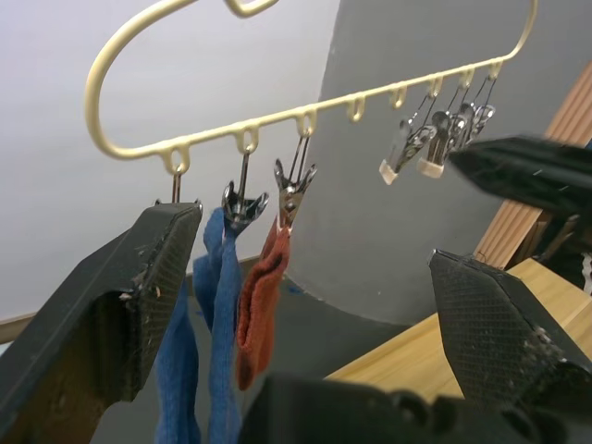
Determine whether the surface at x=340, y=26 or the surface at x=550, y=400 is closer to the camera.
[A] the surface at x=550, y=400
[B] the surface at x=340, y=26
[A]
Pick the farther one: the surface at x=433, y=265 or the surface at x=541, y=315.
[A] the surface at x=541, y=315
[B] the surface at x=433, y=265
[B]
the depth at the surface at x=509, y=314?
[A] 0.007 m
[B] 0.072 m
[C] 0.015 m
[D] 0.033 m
[B]
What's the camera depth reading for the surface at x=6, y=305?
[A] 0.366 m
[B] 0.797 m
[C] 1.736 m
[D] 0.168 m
[B]
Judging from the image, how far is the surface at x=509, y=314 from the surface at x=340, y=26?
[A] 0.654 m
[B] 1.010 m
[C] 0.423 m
[B]
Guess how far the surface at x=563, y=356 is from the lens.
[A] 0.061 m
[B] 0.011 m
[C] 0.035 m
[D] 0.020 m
[A]
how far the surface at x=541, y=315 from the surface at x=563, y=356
0.010 m
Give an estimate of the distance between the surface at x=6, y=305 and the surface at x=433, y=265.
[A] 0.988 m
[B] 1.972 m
[A]
